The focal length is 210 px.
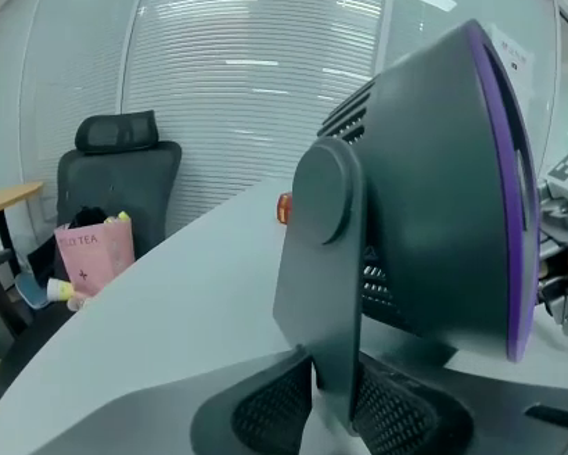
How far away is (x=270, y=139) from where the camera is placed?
83.4 cm

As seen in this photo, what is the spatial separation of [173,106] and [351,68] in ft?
2.409

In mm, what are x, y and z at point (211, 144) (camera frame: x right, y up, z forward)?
(-309, 344, 866)

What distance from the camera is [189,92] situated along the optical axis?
2.638 ft

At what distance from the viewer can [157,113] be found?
2.763 ft

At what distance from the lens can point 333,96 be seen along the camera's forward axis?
75.1cm

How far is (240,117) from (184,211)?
48.1cm

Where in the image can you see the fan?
(437,187)

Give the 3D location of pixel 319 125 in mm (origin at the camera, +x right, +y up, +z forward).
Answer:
(128, 407, 793)

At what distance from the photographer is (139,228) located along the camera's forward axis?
2.305 ft

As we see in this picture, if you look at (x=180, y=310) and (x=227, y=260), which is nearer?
(x=180, y=310)

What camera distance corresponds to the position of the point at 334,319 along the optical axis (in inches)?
3.41

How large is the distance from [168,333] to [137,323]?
3.2cm

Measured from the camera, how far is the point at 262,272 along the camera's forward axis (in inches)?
9.12

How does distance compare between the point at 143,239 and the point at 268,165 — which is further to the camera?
the point at 268,165

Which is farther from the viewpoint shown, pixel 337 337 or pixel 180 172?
pixel 180 172

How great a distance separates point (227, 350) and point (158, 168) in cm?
83.6

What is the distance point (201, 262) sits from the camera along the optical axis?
245mm
